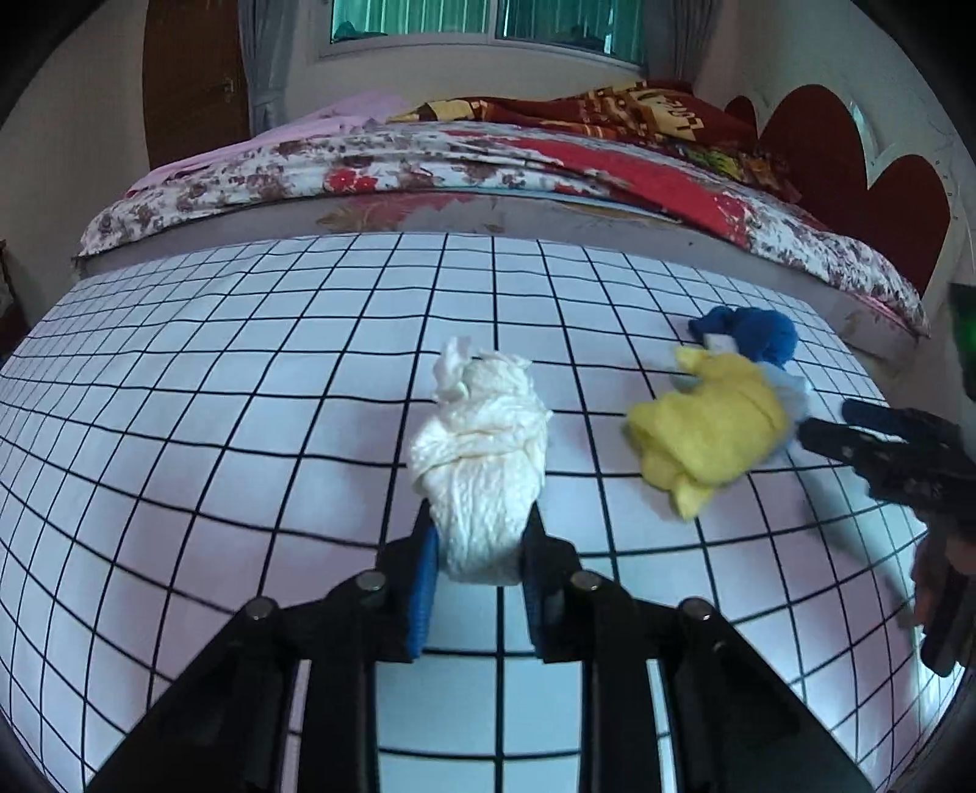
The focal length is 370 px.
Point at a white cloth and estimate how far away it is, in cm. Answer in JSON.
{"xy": [476, 458], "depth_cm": 10.5}
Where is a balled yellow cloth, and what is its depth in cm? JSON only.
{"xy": [699, 438], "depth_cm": 13.2}
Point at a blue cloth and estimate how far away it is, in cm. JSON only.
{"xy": [764, 334], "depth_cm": 19.1}
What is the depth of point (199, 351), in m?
0.204
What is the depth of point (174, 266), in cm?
30.4
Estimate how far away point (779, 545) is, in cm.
13.1
